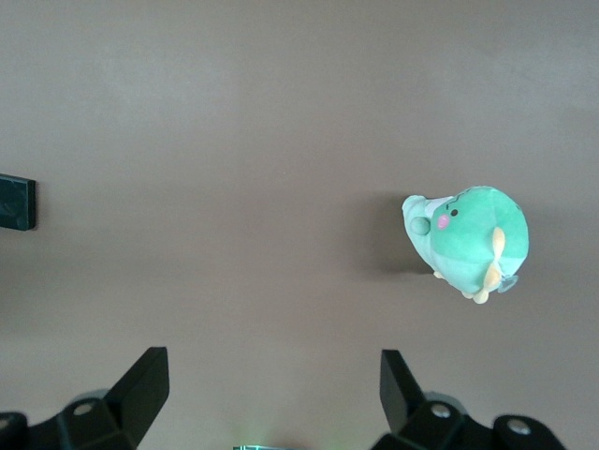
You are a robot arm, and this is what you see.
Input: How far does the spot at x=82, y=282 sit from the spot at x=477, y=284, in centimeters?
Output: 61 cm
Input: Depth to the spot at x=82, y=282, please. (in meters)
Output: 0.62 m
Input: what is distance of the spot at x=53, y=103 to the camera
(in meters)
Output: 0.54 m
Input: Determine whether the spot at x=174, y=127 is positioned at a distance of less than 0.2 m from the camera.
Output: No
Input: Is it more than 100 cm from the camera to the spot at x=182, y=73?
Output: No
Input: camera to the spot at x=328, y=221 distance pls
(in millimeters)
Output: 568 mm
